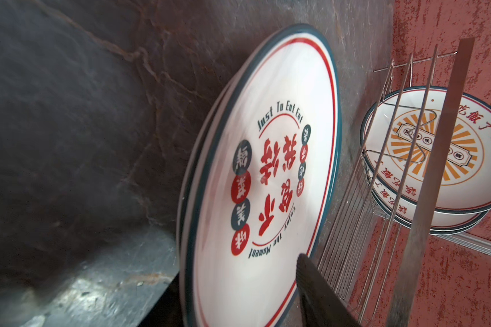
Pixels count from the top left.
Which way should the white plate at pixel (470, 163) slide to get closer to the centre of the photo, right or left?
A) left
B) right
A) left
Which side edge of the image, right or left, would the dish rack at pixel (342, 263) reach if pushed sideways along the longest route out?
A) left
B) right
A) left
